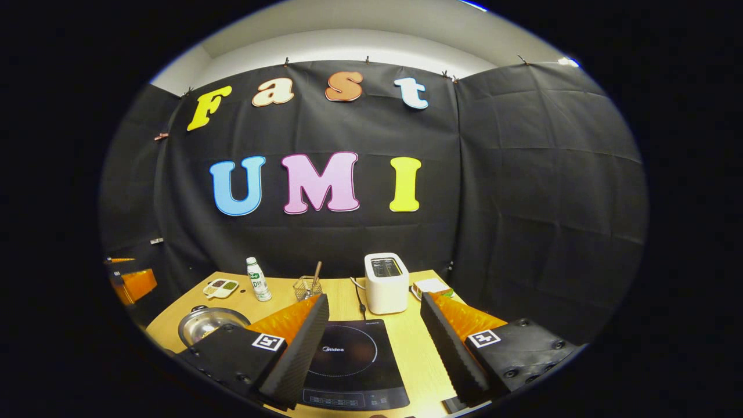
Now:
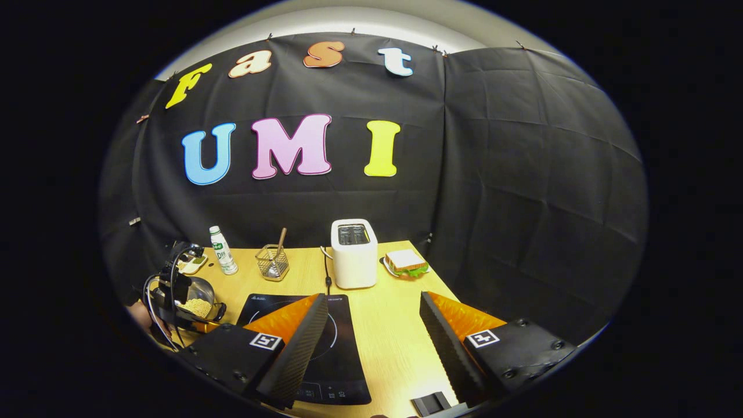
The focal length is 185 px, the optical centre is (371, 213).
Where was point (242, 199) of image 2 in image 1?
[274, 232]
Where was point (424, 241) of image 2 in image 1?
[445, 269]
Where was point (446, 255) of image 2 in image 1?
[468, 281]
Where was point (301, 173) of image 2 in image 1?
[331, 209]
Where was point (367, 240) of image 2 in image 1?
[398, 272]
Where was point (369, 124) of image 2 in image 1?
[392, 161]
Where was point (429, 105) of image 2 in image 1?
[445, 138]
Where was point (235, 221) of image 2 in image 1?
[267, 252]
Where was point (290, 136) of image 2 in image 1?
[320, 173]
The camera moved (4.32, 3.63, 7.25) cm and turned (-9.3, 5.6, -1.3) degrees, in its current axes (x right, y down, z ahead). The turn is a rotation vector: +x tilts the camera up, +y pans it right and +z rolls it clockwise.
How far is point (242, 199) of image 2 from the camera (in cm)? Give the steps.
Match in image 1: (274, 232)
Lens distortion: too large to triangulate
Depth by eye: about 73.9 cm
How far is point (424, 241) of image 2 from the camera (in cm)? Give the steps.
Match in image 1: (445, 269)
Lens distortion: too large to triangulate
Depth by eye: about 113.8 cm
